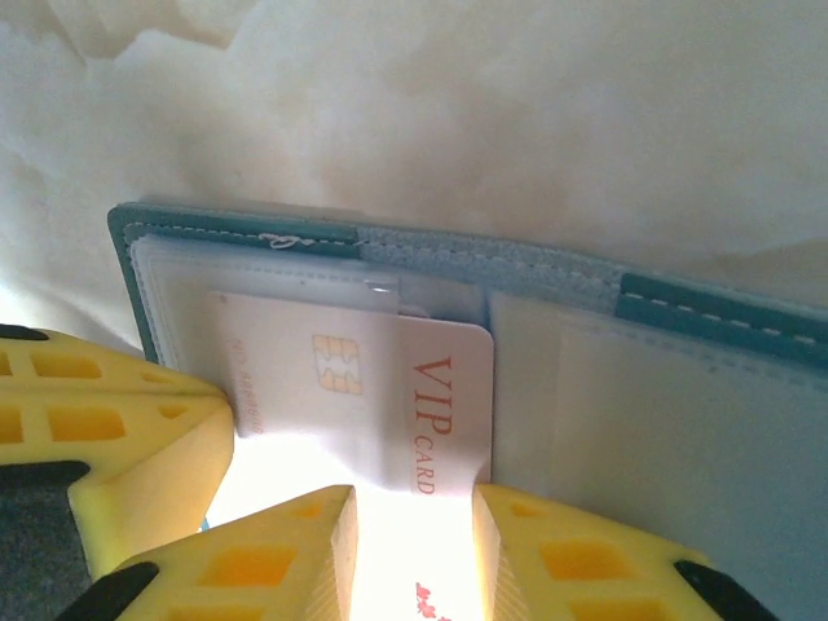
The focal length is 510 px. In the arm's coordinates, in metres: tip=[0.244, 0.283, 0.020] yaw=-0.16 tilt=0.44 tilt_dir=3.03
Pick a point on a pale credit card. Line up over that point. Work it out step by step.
Pale credit card: at (388, 388)
Where the gripper would land: (427, 491)
Gap right in the image ~ -0.008 m
Gap up in the image ~ 0.022 m
Image right, in the arm's axes = (cos(yaw), sin(yaw)) = (cos(-0.16), sin(-0.16)) = (0.987, -0.159)
Image up, in the arm's axes = (-sin(yaw), cos(yaw)) = (0.159, 0.987)
Move = gap right * image right + gap up * image up = -0.008 * (0.987, -0.159) + 0.022 * (0.159, 0.987) = (-0.004, 0.023) m
Goal = tip + move = (0.244, 0.283) + (-0.004, 0.023) = (0.240, 0.306) m
Distance to move = sqrt((-0.004)**2 + 0.023**2) = 0.023 m
Lined up to begin with (within 0.02 m)? 0.023 >= 0.02, so no
